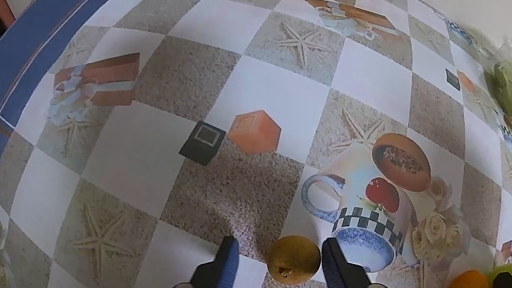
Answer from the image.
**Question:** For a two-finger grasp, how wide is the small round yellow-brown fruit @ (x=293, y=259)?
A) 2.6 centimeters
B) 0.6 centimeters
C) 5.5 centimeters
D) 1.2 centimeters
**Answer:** A

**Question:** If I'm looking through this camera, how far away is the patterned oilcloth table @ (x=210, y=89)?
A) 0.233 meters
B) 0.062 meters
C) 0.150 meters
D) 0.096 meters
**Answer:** C

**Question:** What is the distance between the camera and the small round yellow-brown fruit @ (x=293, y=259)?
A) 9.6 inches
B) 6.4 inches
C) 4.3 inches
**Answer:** C

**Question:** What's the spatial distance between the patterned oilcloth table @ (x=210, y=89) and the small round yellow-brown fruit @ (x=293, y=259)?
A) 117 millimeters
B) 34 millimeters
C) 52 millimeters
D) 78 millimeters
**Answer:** A

